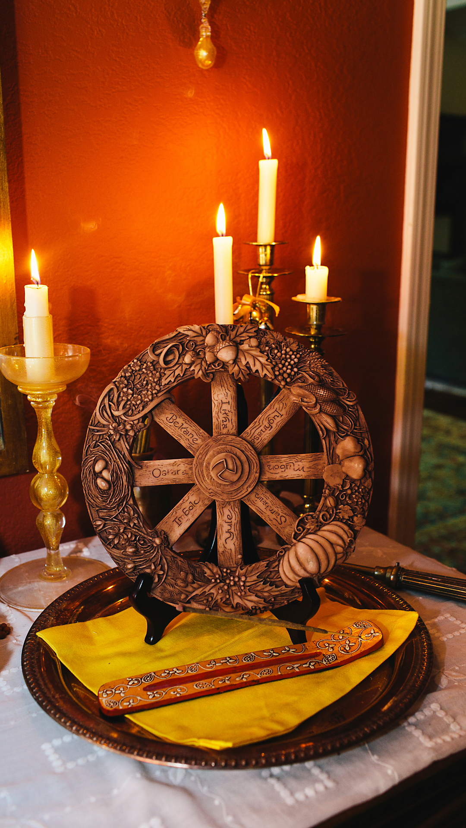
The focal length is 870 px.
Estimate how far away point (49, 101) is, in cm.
96.7
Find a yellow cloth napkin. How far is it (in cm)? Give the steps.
Position in the image: (220, 639)
Endpoints: (57, 656), (395, 649)
Span in the image = sqrt((395 - 57)**2 + (656 - 649)**2) = 338 px
True span ~ 31.2 cm
Distance = focal length * true span / span in the image = 870 * 31.2 / 338 = 80.3 cm
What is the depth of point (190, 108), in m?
1.057
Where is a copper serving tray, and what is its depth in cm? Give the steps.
Position in the image: (281, 749)
Endpoints: (26, 680), (420, 690)
Span in the image = sqrt((420 - 26)**2 + (690 - 680)**2) = 394 px
True span ~ 34.3 cm
Distance = focal length * true span / span in the image = 870 * 34.3 / 394 = 75.7 cm
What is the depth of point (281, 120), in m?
1.130
